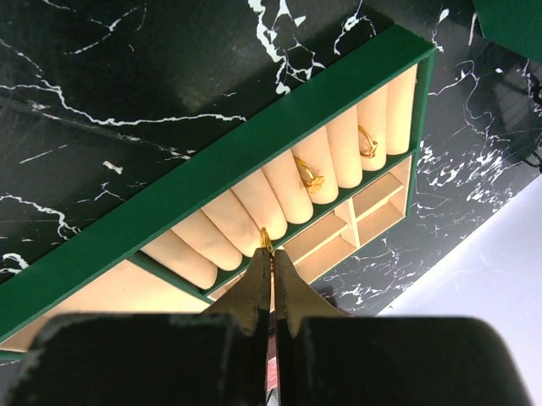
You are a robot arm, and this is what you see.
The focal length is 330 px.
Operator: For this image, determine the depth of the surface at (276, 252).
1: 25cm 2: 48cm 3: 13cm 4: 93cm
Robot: 3
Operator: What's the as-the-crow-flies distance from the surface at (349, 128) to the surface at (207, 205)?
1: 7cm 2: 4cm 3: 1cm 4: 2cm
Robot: 1
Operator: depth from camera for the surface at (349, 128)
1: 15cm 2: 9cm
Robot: 1
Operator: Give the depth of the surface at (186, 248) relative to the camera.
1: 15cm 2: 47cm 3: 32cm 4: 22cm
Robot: 1
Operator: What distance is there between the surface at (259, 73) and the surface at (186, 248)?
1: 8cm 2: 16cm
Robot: 1
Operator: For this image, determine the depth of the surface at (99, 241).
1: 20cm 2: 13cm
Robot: 2
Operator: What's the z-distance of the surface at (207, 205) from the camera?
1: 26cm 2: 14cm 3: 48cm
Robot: 2
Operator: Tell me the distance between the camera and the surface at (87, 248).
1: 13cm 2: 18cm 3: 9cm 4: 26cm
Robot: 1
